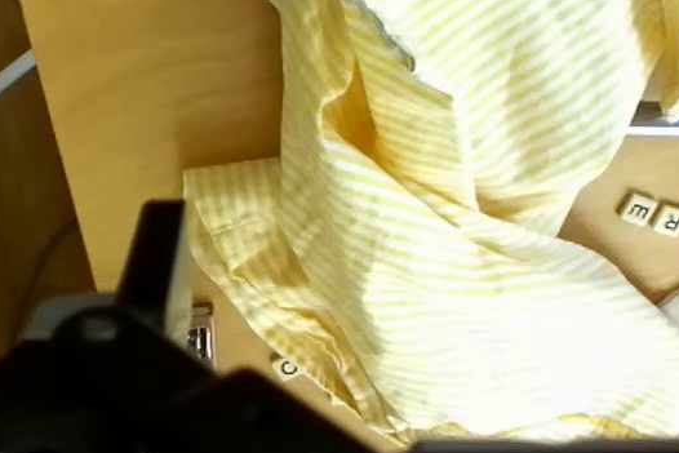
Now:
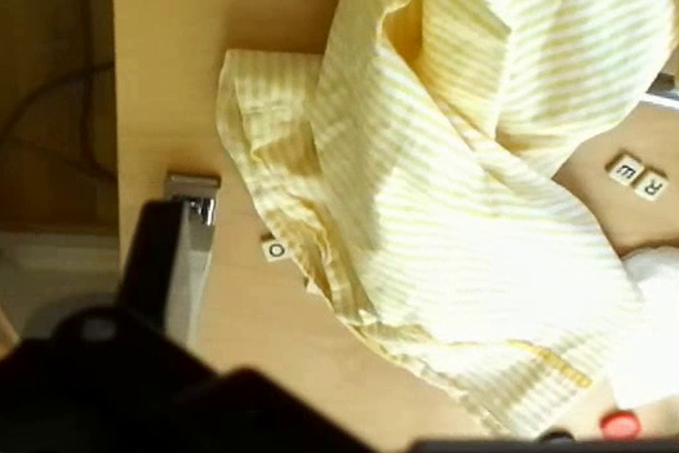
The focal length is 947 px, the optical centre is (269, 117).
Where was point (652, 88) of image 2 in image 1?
[636, 120]
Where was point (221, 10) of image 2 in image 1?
[168, 132]
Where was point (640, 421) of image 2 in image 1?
out of view
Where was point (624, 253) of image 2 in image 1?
[659, 299]
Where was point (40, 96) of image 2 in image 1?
[61, 237]
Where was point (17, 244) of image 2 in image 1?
hidden
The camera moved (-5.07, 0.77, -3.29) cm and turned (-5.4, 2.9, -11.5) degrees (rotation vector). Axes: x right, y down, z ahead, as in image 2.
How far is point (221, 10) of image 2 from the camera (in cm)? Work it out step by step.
Match in image 1: (168, 132)
Lens distortion: small
Without the rotation = (168, 132) rotated by (5.4, -2.9, 11.5) degrees = (127, 17)
Parallax in x = 127 - 221 = -94 px
Pixels from centre = 127 - 269 = -142 px
Depth = (focal length * move right - pixels from centre * move ahead) / parallax = (947 * (-5.07) - (-142) * (-3.29)) / (-94) = (-4801.29 - 467.18) / (-94) = -5268.47 / (-94) = 56.0 cm
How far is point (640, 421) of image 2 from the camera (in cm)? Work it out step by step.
Match in image 1: out of view, so can't triangulate
Depth by eye ≈ 77.4 cm
